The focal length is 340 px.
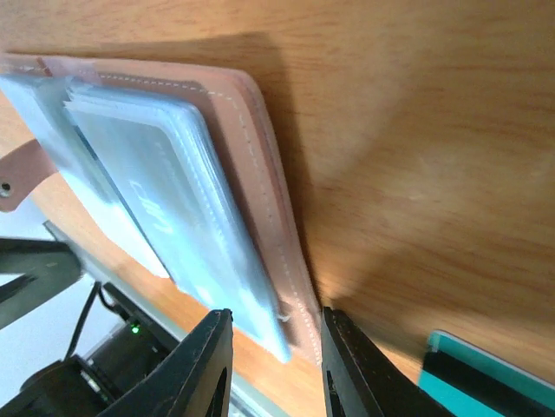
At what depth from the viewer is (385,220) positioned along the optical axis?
0.199 ft

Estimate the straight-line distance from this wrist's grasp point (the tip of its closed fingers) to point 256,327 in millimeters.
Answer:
22

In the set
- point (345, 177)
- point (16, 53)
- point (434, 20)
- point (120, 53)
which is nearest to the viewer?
point (434, 20)

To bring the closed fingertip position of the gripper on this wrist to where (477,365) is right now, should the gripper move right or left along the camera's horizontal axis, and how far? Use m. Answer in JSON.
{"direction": "right", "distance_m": 0.040}

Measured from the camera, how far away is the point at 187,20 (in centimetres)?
6.2

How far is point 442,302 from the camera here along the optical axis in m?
0.06

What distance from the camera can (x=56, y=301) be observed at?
61.7 centimetres

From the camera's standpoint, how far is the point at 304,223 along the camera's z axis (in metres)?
0.08

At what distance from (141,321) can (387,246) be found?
38.1cm

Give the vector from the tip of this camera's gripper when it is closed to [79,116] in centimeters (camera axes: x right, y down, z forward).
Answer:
(-5.9, -6.0, 0.5)

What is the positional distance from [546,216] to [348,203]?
3.0 cm

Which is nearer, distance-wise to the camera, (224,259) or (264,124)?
(264,124)

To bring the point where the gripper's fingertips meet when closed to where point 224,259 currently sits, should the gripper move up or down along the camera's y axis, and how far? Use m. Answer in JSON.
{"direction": "up", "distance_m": 0.019}

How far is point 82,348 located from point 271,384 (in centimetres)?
60.4

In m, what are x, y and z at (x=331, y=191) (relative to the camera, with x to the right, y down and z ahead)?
(0.011, -0.003, 0.065)

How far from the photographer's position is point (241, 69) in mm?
61

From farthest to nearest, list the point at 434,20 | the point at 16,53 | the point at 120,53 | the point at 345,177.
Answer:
the point at 16,53 → the point at 120,53 → the point at 345,177 → the point at 434,20

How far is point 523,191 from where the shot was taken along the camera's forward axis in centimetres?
4.2

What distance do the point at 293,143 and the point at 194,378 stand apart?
0.05 meters

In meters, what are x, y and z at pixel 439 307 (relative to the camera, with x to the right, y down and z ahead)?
(0.032, 0.020, 0.065)

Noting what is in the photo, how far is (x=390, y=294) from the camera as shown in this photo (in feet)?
0.24

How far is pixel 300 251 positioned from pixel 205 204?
1.00 inches

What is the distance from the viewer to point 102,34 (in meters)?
0.08

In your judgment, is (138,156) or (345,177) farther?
(138,156)

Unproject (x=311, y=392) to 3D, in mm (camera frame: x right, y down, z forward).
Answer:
(17, 86, 158)

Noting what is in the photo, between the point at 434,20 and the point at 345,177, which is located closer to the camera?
the point at 434,20

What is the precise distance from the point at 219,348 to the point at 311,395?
0.10 m
